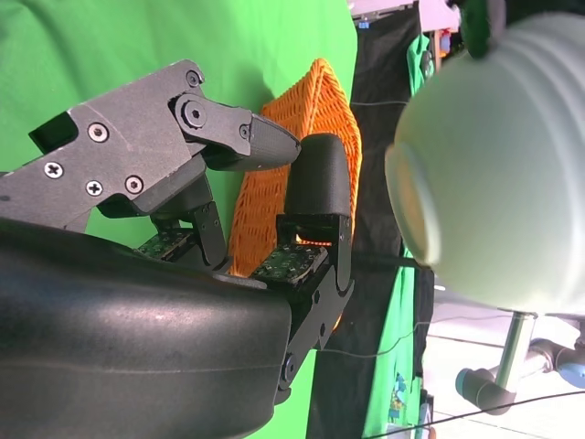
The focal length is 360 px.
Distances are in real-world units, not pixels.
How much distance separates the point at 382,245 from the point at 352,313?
0.191 m

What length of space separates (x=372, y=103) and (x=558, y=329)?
1.235m

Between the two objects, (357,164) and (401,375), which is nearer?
(357,164)

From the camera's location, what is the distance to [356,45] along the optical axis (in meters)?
0.769

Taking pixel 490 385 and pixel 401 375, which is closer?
pixel 401 375

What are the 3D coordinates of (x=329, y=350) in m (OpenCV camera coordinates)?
(0.078, 0.321, 0.862)

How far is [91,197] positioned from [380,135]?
3.399 ft

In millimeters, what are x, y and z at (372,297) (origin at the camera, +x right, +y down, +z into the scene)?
(187, 198, 889)

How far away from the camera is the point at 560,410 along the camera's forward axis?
5.172 ft

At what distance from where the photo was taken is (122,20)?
0.249 m

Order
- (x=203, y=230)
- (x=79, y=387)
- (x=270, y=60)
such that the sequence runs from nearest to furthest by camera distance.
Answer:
(x=79, y=387), (x=203, y=230), (x=270, y=60)

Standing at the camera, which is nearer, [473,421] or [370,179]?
[370,179]

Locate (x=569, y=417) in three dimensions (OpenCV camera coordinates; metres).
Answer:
(1.205, 0.881, 1.561)

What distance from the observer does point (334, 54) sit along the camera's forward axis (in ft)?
2.129

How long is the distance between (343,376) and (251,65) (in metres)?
0.715

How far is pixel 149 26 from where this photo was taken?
0.271m

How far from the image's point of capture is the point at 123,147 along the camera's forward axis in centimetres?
7.1

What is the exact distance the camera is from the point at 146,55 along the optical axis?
269mm

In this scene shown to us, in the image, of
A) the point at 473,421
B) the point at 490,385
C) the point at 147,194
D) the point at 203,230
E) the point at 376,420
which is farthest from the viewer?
the point at 473,421

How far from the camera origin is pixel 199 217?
13.1 cm

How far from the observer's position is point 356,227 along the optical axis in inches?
38.09

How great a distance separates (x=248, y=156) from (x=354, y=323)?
83.3 cm
